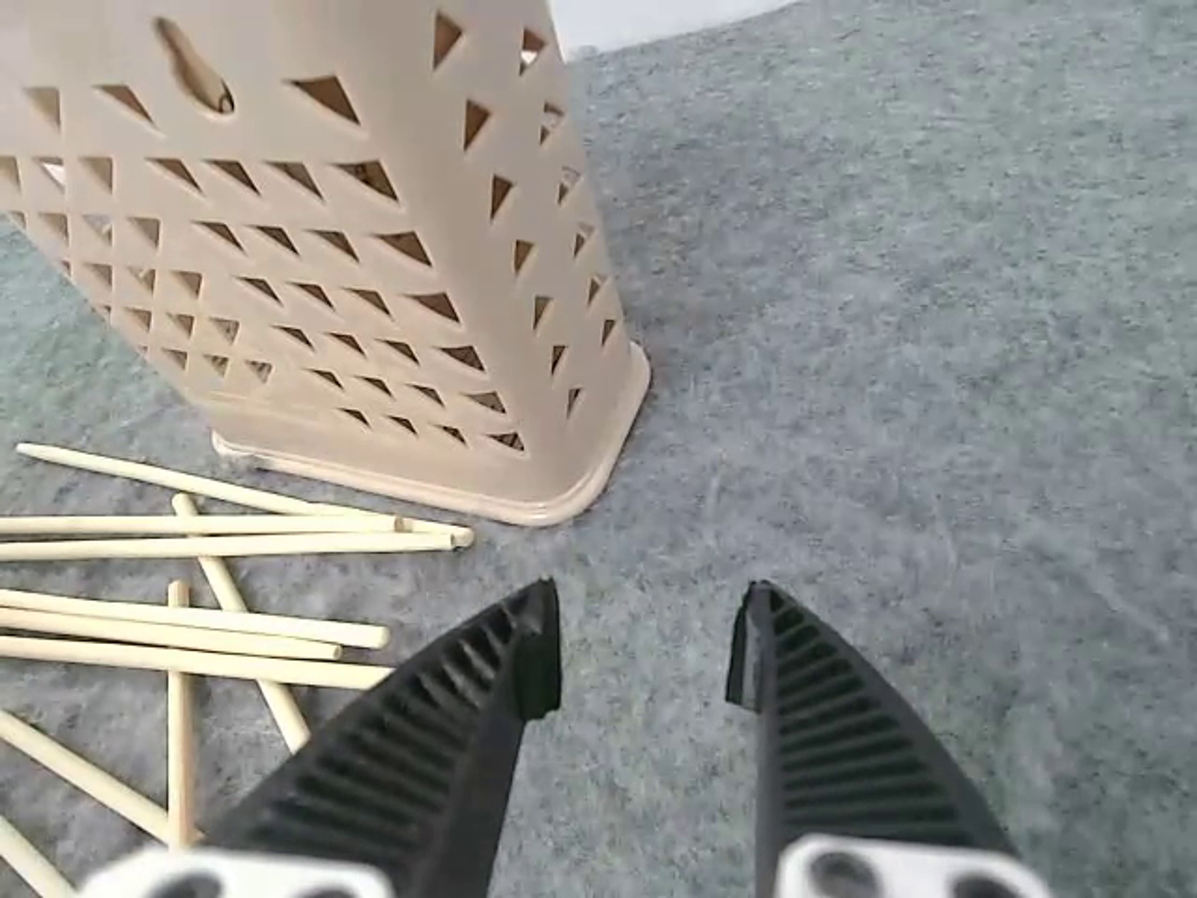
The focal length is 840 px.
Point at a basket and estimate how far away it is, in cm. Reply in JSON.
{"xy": [376, 246], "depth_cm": 16.4}
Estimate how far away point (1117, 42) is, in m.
0.305
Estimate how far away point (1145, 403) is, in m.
0.213
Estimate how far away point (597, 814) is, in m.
0.182
